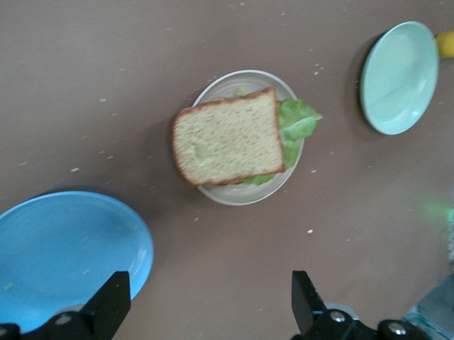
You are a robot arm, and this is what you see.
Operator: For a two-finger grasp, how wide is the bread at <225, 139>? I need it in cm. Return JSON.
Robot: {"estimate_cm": 14.5}
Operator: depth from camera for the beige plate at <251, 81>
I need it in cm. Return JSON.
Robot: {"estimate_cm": 39.6}
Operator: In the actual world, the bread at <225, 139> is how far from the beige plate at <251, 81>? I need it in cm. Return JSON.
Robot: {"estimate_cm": 10.1}
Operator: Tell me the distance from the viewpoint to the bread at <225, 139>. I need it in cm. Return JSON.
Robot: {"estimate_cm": 36.5}
